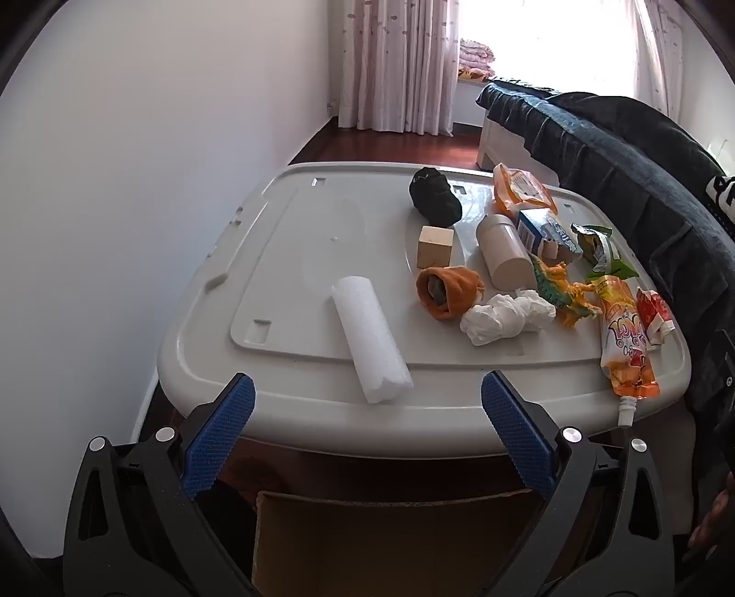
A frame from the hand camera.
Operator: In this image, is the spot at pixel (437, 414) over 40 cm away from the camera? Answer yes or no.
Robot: no
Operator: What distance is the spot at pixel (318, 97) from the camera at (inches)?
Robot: The depth is 54.2 in.
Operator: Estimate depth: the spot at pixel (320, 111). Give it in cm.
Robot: The spot at pixel (320, 111) sits about 147.8 cm away.
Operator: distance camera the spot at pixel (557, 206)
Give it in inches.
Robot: Maybe 15.8 in.
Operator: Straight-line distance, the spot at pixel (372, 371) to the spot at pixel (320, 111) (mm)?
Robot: Somewhere around 1804 mm.
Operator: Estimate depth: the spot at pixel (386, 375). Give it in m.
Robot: The camera is 0.182 m from the spot at pixel (386, 375).
